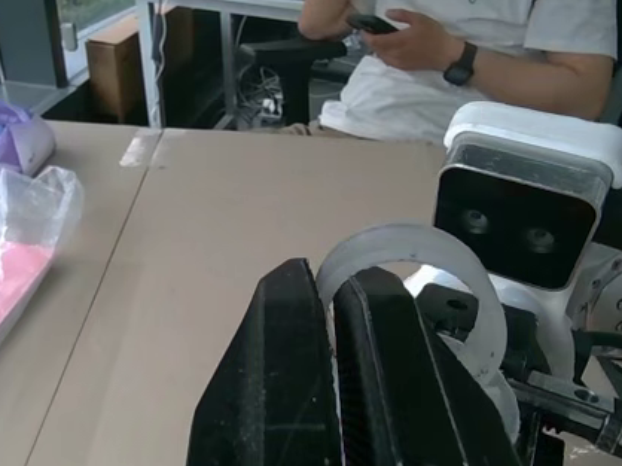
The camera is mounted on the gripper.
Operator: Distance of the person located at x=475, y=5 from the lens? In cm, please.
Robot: 101.4
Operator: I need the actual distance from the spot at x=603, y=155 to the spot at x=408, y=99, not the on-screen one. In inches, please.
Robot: 34.2
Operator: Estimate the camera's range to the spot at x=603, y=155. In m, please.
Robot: 0.152
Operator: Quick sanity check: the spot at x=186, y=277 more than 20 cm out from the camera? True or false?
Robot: True
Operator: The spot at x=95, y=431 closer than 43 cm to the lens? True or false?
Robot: True
